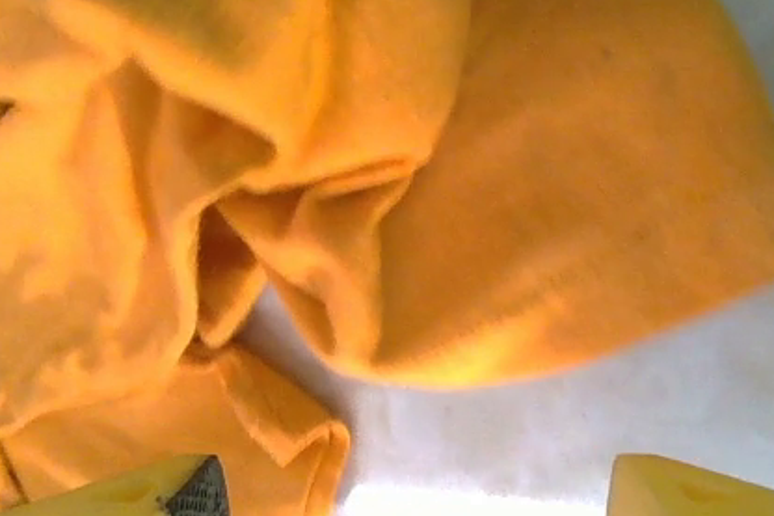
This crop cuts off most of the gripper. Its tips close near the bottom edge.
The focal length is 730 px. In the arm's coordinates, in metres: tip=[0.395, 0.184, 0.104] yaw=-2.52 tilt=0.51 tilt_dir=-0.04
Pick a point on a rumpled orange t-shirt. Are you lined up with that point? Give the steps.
Rumpled orange t-shirt: at (188, 77)
Going straight down, the gripper lands at: (546, 334)
Offset right in the picture ≈ -0.043 m
Offset up in the picture ≈ 0.054 m
Picture right, in the arm's axes = (cos(yaw), sin(yaw)) = (cos(-2.52), sin(-2.52)) = (-0.813, -0.582)
Picture up, in the arm's axes = (-sin(yaw), cos(yaw)) = (0.582, -0.813)
Move = offset right * picture right + offset up * picture up = -0.043 * (-0.813, -0.582) + 0.054 * (0.582, -0.813) = (0.066, -0.019) m
New position = tip + move = (0.395, 0.184) + (0.066, -0.019) = (0.461, 0.165) m
Distance to move = sqrt(0.066^2 + (-0.019)^2) = 0.069 m
Lined up (within 0.02 m)? 0.069 >= 0.02, so no
